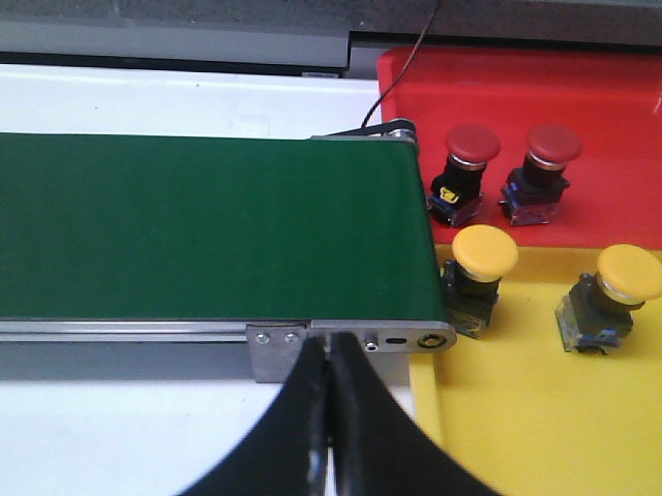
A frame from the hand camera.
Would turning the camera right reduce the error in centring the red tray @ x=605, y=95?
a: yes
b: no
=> a: yes
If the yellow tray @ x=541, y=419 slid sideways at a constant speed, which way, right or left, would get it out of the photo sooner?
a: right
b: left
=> a: right
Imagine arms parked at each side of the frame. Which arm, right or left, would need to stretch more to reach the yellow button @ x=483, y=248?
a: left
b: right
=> a: left
